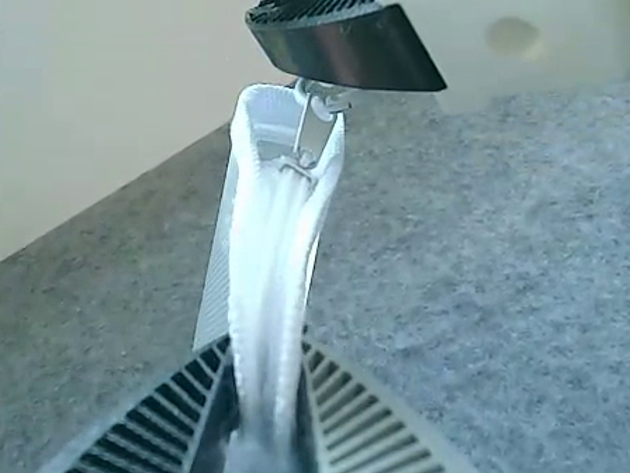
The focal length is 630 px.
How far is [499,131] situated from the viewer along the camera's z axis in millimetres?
457

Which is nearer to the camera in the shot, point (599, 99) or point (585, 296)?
point (585, 296)

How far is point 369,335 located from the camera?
13.93 inches

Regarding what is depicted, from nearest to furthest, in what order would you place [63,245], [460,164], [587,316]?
[587,316], [460,164], [63,245]

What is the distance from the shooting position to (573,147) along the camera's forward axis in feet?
1.39

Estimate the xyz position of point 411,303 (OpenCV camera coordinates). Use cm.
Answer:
(5.4, 3.8, 36.3)

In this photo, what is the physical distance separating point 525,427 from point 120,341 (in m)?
0.25

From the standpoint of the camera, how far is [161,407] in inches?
4.20

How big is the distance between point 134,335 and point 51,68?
225mm

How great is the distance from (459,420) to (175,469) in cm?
23.4

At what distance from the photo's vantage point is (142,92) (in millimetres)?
524

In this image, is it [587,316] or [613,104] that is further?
[613,104]

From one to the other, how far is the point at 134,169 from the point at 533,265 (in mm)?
344

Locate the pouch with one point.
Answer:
[272,235]

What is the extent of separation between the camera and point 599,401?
294 millimetres

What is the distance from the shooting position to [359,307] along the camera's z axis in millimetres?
370

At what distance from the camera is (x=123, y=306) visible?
16.83 inches

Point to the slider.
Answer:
(311,135)

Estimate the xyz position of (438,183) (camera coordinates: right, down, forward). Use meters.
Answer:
(0.082, -0.035, 0.434)
